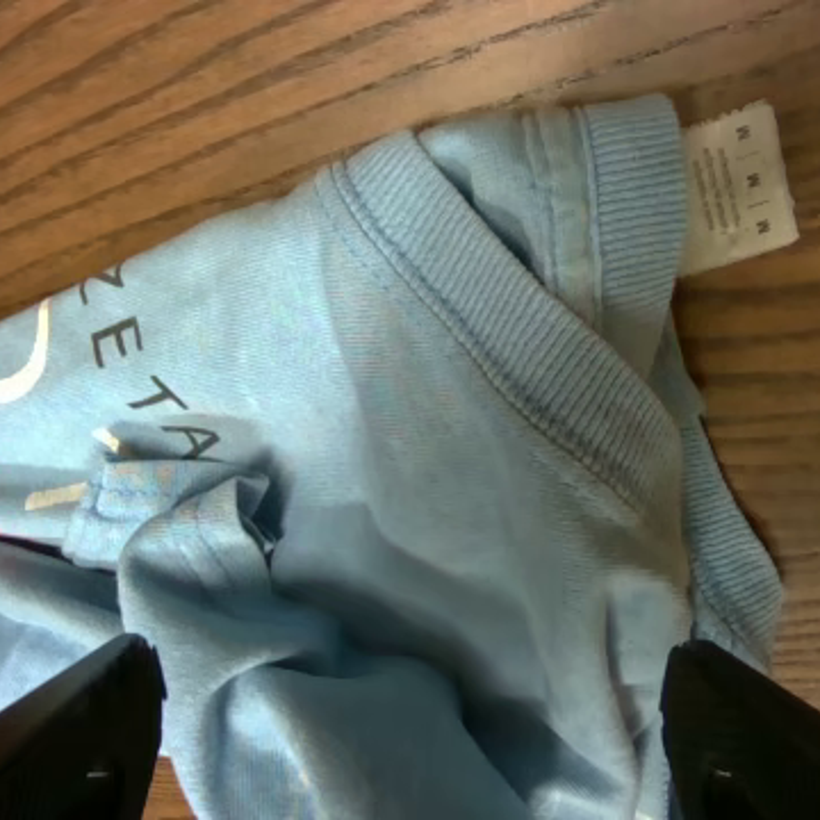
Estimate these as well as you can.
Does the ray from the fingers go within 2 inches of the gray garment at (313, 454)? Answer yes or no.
Yes.
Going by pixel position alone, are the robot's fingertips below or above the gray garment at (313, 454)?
Below.
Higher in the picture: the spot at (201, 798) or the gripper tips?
The gripper tips.
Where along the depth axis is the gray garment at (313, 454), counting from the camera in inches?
About 6.5 inches.
